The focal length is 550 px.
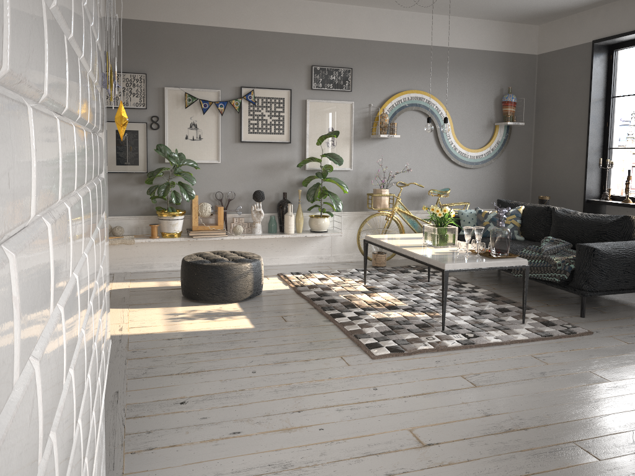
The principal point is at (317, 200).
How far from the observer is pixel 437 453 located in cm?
235

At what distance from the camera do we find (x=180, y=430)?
2.50 meters

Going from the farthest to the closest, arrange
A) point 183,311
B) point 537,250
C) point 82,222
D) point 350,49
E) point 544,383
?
1. point 350,49
2. point 537,250
3. point 183,311
4. point 544,383
5. point 82,222

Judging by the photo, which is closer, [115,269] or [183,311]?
[183,311]

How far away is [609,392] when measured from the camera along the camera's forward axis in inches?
118

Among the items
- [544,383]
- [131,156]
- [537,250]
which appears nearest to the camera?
[544,383]

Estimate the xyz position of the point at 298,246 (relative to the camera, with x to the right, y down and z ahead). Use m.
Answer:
(-0.22, 0.54, 6.39)

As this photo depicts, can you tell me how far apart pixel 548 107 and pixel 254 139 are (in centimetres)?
381

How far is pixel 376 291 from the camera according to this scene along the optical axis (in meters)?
5.03

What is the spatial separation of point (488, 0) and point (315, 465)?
17.7 feet

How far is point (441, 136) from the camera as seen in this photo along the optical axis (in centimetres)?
681

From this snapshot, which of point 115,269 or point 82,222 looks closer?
point 82,222

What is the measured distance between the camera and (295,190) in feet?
20.7

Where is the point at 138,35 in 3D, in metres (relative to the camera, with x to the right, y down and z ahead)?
(-1.84, -1.71, 5.65)

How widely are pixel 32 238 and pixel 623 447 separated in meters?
2.72

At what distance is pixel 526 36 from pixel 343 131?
2844 mm

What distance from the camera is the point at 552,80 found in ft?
22.8

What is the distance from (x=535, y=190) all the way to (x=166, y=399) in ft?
19.3

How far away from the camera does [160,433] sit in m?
2.47

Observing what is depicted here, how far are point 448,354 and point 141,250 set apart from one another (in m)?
3.59

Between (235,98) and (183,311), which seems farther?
(235,98)

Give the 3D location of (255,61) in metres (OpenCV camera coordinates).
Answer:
(-0.69, -1.54, 6.05)

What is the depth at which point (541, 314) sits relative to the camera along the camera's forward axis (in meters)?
4.40
